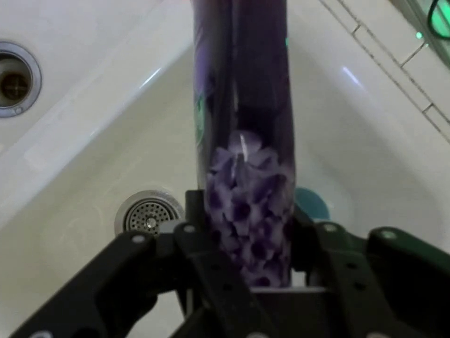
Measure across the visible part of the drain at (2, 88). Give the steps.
True size ≈ 11.1 cm
Edge pixels: (2, 42), (2, 117)
Size in pixels = 117 − 42 = 75 px
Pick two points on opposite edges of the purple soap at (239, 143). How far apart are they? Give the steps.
True size ≈ 3.7 cm
Edge pixels: (197, 145), (293, 141)
Size in pixels = √((293 − 197)² + (145 − 141)²) = 96 px
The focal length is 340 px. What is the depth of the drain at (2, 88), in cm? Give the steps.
Depth = focal length × true size ÷ size in pixels = 340 × 11.1 ÷ 75 = 50.3 cm
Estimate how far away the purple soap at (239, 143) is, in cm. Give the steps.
Depth = focal length × true size ÷ size in pixels = 340 × 3.7 ÷ 96 = 13.1 cm
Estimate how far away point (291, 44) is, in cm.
36.3
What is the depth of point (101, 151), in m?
0.439
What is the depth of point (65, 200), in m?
0.497
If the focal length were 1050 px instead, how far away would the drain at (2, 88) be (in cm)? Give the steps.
Depth = focal length × true size ÷ size in pixels = 1050 × 11.1 ÷ 75 = 155.4 cm
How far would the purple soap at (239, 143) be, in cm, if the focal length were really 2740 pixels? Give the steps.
Depth = focal length × true size ÷ size in pixels = 2740 × 3.7 ÷ 96 = 105.6 cm
